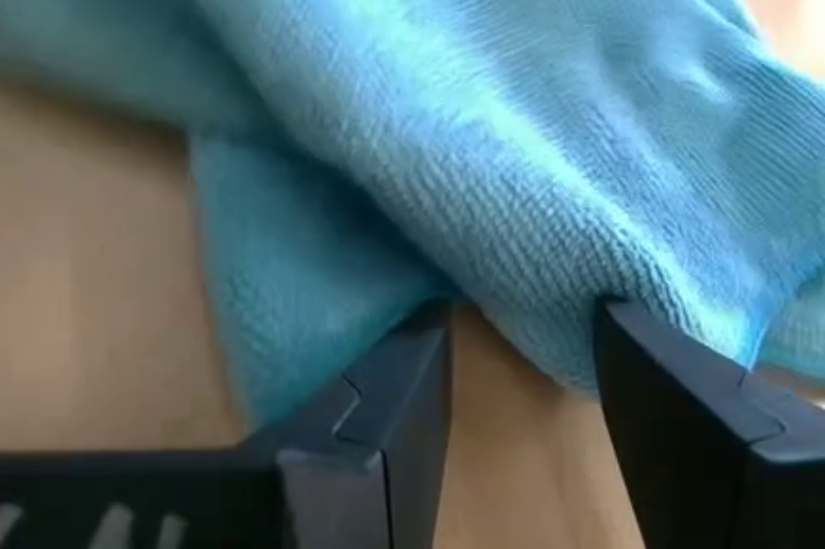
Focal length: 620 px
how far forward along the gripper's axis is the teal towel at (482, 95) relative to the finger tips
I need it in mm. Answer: 33
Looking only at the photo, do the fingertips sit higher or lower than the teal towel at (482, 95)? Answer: Lower.
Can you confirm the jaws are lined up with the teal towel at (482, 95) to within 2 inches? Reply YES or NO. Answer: YES.
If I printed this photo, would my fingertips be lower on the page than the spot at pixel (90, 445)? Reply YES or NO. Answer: NO.
